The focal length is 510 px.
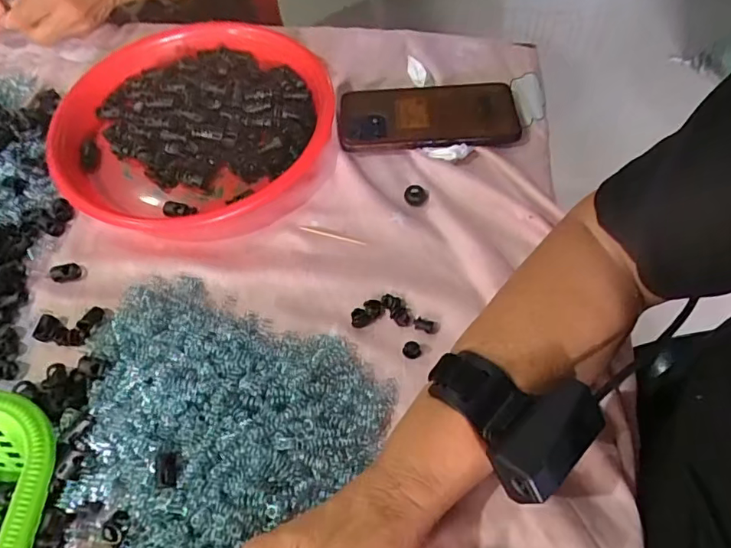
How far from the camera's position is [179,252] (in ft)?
1.405

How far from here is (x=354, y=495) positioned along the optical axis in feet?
0.878

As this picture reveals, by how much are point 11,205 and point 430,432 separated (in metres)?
0.406

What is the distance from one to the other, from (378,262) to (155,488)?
21.9cm

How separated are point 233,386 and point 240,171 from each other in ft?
0.675

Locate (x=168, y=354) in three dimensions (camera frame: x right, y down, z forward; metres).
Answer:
(-0.135, 0.056, 0.356)

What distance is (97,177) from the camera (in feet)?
1.556

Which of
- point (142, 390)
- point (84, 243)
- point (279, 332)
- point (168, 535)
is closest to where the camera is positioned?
point (168, 535)

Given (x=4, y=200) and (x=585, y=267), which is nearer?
(x=585, y=267)

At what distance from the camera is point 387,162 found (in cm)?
46.7

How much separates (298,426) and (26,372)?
0.716 feet

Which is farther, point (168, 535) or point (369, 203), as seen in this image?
point (369, 203)

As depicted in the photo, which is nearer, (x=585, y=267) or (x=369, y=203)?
(x=585, y=267)

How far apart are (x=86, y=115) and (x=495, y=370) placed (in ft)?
1.500

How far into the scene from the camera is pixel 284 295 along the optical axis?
0.397 meters

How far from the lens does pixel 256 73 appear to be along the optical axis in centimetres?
52.1

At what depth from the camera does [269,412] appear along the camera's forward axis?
1.105 ft

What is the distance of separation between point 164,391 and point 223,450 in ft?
0.192

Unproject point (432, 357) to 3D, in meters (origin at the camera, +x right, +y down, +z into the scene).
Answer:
(0.050, 0.061, 0.373)

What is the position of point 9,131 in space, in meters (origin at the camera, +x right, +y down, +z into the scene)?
(-0.333, -0.134, 0.488)

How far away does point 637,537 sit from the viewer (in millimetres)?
286

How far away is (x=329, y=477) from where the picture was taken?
1.064 ft

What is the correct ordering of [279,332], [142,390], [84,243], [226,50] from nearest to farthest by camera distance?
[142,390] < [279,332] < [84,243] < [226,50]
